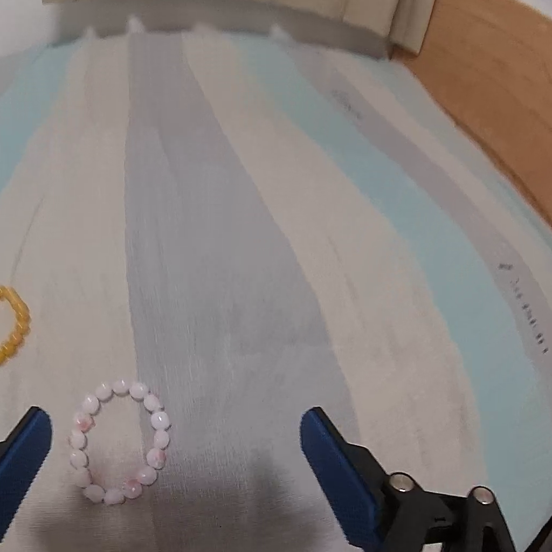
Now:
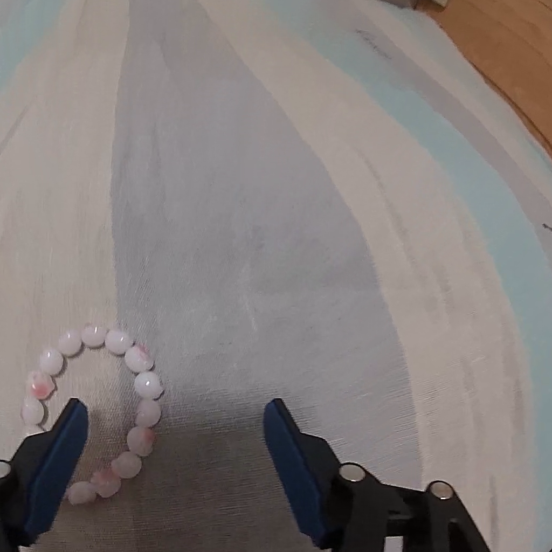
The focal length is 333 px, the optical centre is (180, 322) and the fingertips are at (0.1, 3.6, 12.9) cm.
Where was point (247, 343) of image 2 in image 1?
[230, 390]
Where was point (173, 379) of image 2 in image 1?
[177, 416]
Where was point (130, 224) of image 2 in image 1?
[142, 301]
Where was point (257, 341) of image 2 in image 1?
[238, 389]
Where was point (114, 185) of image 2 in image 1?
[129, 270]
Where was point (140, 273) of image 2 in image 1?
[152, 340]
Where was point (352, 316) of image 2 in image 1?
[309, 368]
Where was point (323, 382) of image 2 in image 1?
[287, 418]
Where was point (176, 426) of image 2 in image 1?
[180, 449]
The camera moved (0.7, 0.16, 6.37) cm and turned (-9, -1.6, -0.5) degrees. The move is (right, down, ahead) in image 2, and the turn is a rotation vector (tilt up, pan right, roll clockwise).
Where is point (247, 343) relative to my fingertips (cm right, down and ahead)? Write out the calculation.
Match in image 1: (230, 390)
Lens distortion: too large to triangulate
Depth by eye ≈ 15.1 cm
Right of the camera = (x - centre x) * depth / focal length = (247 - 180) * 15.1 / 333 = 3.0 cm
Down from the camera = (y - centre y) * depth / focal length = (343 - 322) * 15.1 / 333 = 1.0 cm
From the fingertips = (right, down, depth) - fingertips = (3.0, 1.0, 15.1) - (0.1, 3.6, 12.9) = (2.9, -2.6, 2.2) cm
Between the fingers? no
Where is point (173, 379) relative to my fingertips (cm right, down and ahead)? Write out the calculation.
Match in image 1: (177, 416)
Lens distortion: too large to triangulate
Depth by eye ≈ 14.3 cm
Right of the camera = (x - centre x) * depth / focal length = (173 - 180) * 14.3 / 333 = -0.3 cm
Down from the camera = (y - centre y) * depth / focal length = (379 - 322) * 14.3 / 333 = 2.4 cm
From the fingertips = (right, down, depth) - fingertips = (-0.3, 2.4, 14.3) - (0.1, 3.6, 12.9) = (-0.4, -1.2, 1.4) cm
Between the fingers? no
